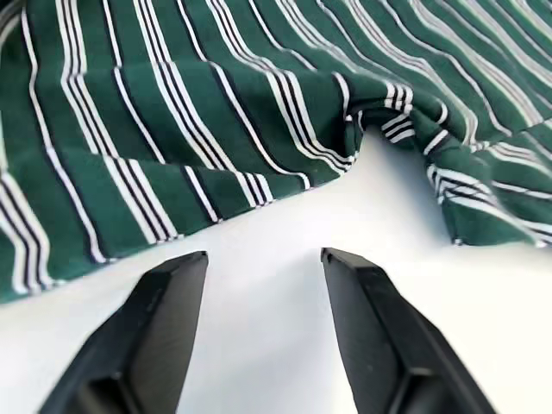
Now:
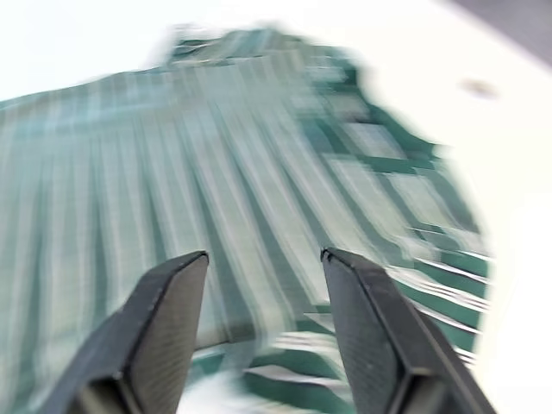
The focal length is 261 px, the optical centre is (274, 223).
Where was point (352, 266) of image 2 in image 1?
on the gripper
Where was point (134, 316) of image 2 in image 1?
on the gripper
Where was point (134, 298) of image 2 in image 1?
on the gripper
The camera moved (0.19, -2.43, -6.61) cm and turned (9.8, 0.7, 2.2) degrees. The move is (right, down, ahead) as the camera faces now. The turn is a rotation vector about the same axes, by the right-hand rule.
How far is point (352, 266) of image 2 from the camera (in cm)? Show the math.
Same point in image 1: it moves with the camera, so can't triangulate
Depth by eye ≈ 7.5 cm
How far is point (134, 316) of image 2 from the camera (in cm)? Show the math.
Same point in image 1: it moves with the camera, so can't triangulate
Depth by eye ≈ 6.1 cm
